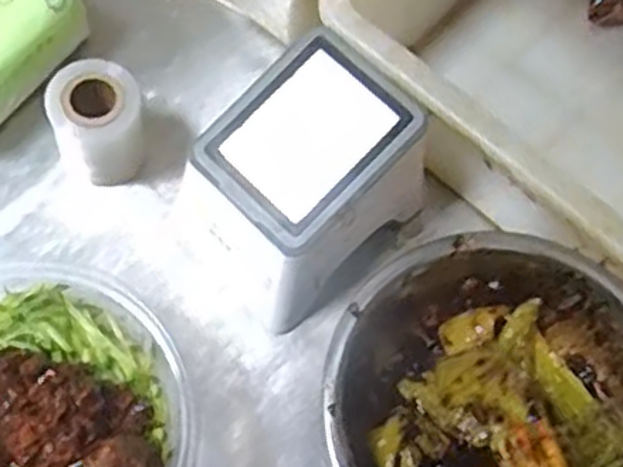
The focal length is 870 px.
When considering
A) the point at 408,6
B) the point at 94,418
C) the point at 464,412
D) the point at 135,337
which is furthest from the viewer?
the point at 408,6

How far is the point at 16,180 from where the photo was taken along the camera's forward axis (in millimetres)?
524

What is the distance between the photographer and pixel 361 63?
1.503 feet

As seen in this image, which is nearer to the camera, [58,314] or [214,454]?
[58,314]

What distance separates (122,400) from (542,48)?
37.6 centimetres

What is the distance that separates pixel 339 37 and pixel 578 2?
235mm

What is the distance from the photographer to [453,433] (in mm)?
484

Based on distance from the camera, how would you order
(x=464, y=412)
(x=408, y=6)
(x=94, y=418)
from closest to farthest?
(x=94, y=418)
(x=464, y=412)
(x=408, y=6)

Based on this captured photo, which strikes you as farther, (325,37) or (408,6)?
(408,6)

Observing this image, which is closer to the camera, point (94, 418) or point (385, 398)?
point (94, 418)

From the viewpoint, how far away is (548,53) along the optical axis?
0.609m

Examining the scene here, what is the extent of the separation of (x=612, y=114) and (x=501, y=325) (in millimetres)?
195

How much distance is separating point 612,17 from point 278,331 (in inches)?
12.79

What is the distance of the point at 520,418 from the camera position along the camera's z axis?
15.59 inches

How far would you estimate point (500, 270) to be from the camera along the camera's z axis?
1.597ft

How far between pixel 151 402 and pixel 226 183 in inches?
4.68

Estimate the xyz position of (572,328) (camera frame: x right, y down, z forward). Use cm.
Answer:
(14.8, 5.4, 49.9)

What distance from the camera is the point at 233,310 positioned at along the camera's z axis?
504 mm

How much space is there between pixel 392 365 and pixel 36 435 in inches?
8.00

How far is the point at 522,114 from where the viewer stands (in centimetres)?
58.8

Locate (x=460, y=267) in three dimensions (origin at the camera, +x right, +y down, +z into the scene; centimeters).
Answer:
(8.1, 1.9, 47.9)

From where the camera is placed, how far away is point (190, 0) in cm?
59.0

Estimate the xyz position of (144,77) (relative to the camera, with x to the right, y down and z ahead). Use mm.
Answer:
(-109, -102, 567)
